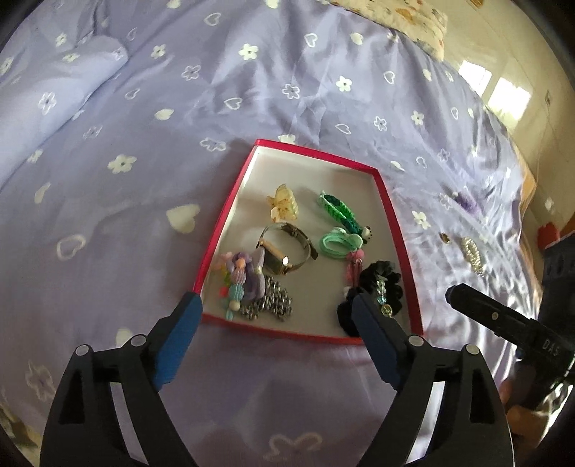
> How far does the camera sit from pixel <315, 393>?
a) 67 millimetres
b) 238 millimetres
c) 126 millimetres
c) 126 millimetres
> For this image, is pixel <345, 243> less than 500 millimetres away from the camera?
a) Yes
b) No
a) Yes
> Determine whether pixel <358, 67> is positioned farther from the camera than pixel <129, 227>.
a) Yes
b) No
a) Yes
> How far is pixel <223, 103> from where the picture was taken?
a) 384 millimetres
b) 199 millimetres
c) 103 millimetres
a) 384 millimetres
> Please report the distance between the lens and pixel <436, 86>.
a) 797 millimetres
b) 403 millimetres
b) 403 millimetres
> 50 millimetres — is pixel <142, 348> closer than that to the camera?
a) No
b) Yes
a) No
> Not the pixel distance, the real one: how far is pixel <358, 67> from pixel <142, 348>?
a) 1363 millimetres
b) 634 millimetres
b) 634 millimetres
